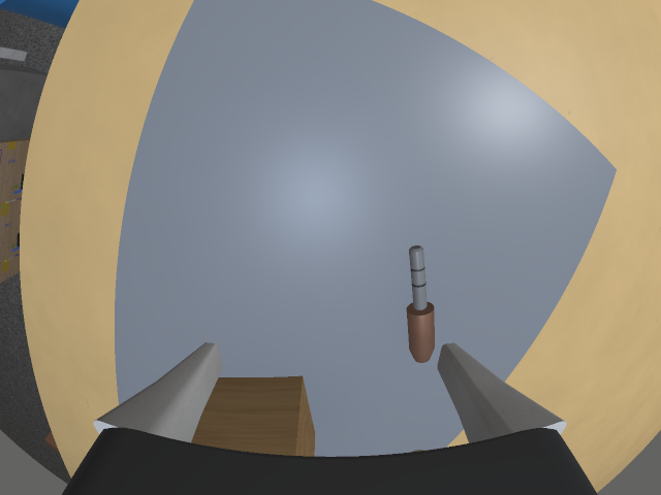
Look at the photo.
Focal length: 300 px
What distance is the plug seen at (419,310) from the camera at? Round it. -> Along the camera's viewing axis, the plug seen at (419,310) is 13 centimetres out.
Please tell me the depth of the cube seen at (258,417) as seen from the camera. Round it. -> The cube seen at (258,417) sits 13 centimetres from the camera.
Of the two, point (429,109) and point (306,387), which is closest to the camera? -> Looking at point (429,109) and point (306,387), what sits nearer the lens is point (429,109).
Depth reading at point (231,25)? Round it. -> The distance between the lens and point (231,25) is 10 centimetres.
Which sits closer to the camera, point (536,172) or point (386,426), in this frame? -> Between point (536,172) and point (386,426), the one closer to the camera is point (536,172).
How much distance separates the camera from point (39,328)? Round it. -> Judging by eye, point (39,328) is 15 centimetres from the camera.
